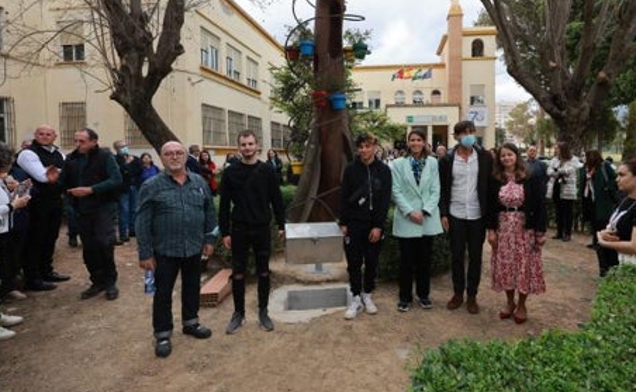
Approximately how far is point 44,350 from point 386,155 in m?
16.9

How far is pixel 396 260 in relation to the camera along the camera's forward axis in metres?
5.56

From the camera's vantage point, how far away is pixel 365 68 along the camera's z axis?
36.2 metres

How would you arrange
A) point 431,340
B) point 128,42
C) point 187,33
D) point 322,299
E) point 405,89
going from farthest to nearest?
point 405,89 > point 187,33 > point 128,42 > point 322,299 > point 431,340

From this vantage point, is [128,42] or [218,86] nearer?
[128,42]

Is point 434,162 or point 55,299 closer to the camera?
point 434,162

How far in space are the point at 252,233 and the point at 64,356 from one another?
1957 millimetres

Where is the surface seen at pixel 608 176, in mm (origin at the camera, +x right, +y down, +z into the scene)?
(4507, -303, 6319)

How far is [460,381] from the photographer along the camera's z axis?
1781 millimetres

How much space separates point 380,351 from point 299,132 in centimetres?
411

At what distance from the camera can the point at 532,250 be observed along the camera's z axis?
4165mm

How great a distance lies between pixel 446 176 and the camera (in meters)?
4.56

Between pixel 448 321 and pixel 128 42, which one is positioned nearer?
pixel 448 321

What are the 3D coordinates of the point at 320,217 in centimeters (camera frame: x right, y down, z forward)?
(5, 31, 654)

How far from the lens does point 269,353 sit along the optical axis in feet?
12.9

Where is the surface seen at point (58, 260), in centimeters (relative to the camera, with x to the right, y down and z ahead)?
(-414, 102, 743)

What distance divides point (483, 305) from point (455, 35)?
30055 mm

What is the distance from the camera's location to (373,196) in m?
4.49

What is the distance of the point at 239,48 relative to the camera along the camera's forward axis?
21844mm

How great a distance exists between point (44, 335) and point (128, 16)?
5.93 meters

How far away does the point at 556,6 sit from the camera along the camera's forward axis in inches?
328

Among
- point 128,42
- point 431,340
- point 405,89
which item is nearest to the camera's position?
point 431,340

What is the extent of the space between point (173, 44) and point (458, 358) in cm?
799
